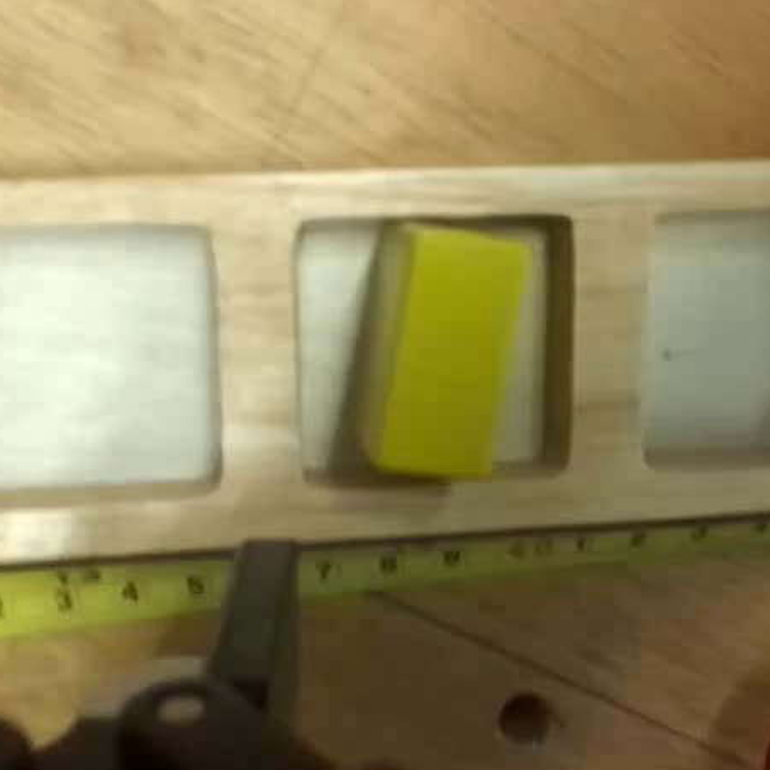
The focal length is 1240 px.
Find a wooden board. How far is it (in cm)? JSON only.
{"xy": [136, 375], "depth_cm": 17.4}
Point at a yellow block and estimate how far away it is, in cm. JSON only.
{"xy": [453, 273], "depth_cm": 16.5}
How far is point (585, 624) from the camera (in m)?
0.198
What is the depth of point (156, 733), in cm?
11.0
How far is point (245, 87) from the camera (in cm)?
17.2
